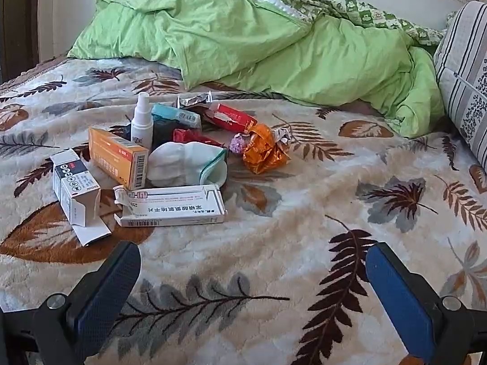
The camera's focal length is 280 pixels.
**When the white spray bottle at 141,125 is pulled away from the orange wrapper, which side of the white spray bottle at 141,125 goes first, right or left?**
left

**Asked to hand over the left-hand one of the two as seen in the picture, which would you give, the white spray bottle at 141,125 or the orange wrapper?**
the white spray bottle

